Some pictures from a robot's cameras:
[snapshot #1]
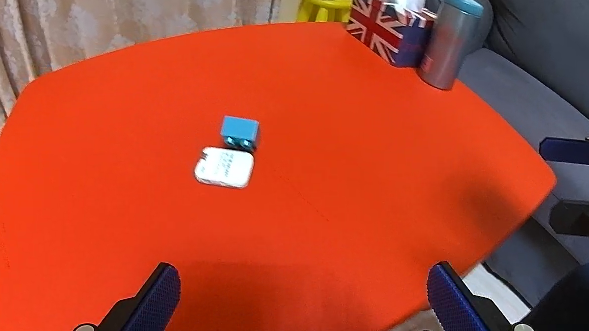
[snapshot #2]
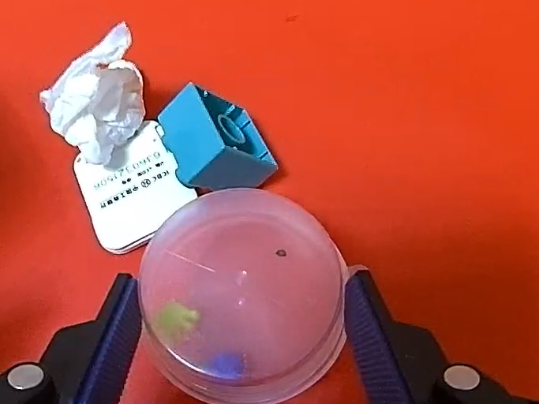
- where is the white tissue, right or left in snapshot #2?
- Left.
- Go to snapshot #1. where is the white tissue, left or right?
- Right.
